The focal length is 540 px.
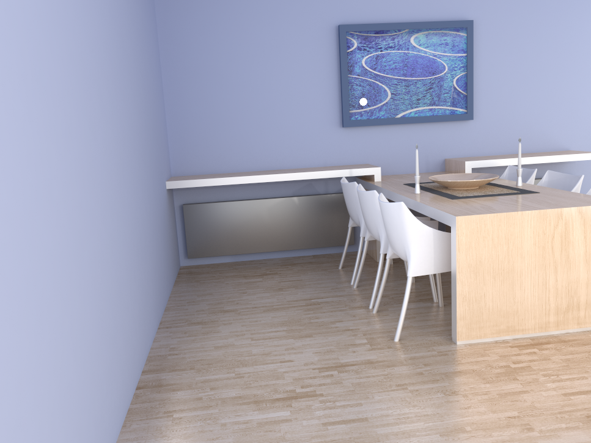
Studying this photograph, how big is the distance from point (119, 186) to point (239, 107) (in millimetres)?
2413

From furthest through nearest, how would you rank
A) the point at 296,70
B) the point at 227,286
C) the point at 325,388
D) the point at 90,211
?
the point at 296,70
the point at 227,286
the point at 325,388
the point at 90,211

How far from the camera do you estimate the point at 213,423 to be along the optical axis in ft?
7.64

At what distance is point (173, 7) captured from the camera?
4698 mm

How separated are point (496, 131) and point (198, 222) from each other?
298cm

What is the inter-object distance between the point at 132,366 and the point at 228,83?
9.68ft

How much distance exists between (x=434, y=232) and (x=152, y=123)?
2.21 m

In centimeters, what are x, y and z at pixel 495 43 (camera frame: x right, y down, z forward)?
(189, -167, 508)

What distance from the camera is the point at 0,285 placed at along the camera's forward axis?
128 cm

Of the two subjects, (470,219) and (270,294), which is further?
(270,294)

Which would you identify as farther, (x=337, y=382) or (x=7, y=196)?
(x=337, y=382)

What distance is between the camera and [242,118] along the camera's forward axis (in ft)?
16.2

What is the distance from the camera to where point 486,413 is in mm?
2274

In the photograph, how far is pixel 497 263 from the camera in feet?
9.59

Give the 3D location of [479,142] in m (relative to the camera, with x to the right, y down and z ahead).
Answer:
(1.78, -0.76, 5.22)

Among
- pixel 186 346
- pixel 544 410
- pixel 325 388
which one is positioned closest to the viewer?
pixel 544 410

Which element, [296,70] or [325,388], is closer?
[325,388]

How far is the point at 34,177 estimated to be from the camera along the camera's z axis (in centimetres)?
156

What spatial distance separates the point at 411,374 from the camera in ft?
8.75

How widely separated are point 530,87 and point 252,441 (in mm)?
4439

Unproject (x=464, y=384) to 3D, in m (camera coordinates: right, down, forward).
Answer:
(0.79, 0.76, 2.54)

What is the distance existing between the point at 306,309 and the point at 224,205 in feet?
5.37

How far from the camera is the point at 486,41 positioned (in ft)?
16.6
